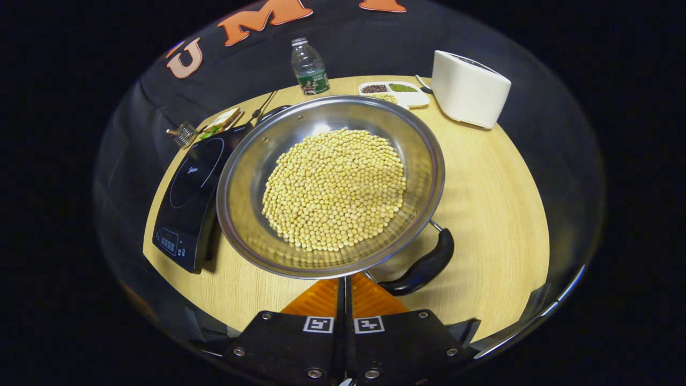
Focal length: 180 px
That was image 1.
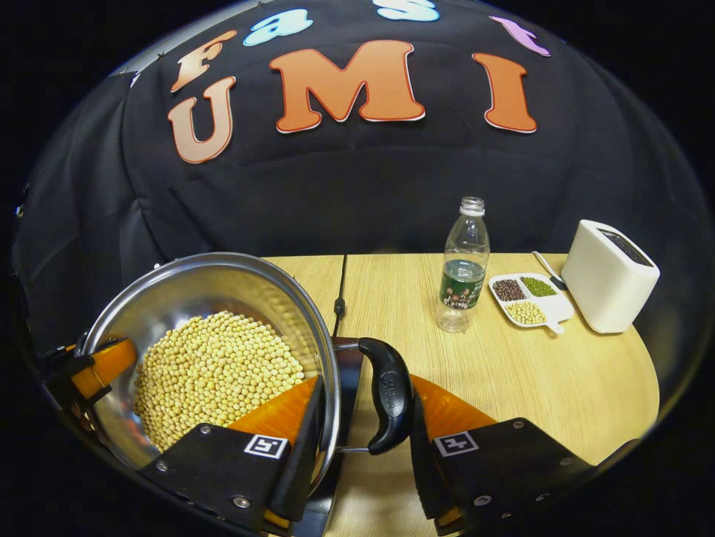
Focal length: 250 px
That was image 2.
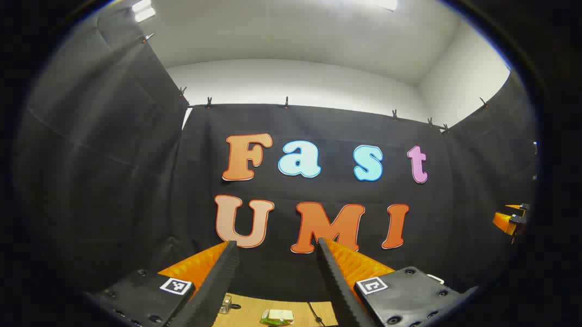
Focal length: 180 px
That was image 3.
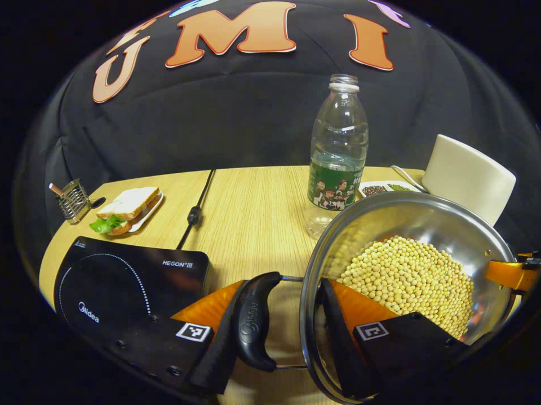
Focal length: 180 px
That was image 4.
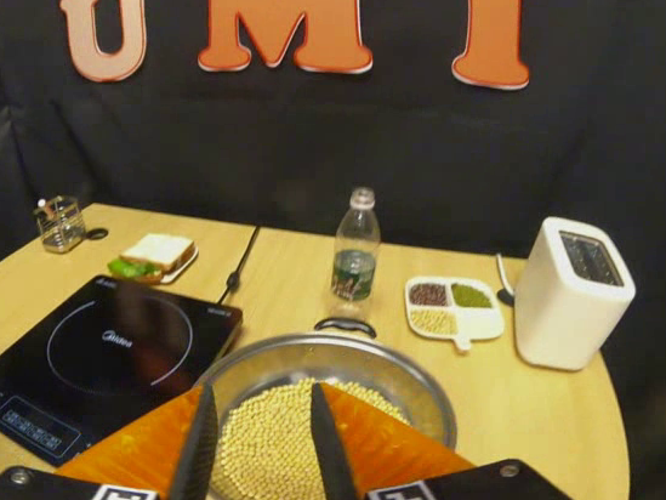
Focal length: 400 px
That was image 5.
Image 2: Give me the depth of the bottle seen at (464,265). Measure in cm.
I'd say 28.5 centimetres.
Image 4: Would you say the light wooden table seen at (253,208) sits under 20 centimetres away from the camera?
no
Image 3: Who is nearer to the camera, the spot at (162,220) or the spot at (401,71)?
Closer: the spot at (162,220)
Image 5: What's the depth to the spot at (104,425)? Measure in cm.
Its depth is about 30.2 centimetres.
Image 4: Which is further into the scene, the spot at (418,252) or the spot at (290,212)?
It's the spot at (290,212).
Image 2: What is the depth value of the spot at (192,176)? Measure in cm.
Depth: 60.8 centimetres.
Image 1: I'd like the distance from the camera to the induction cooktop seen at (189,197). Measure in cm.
About 23.7 centimetres from the camera.
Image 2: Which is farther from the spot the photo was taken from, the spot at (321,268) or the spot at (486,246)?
My answer is the spot at (321,268).
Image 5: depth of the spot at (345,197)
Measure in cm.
Approximately 82.0 centimetres.
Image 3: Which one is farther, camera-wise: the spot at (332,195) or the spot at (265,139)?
That would be the spot at (265,139).
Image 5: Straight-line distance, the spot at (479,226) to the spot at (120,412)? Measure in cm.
approx 73.0 centimetres
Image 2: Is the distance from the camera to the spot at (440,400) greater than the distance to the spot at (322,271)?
no
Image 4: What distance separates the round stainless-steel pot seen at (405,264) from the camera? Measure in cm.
Somewhere near 15.8 centimetres.
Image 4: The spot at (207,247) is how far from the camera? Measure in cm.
Close to 22.5 centimetres.
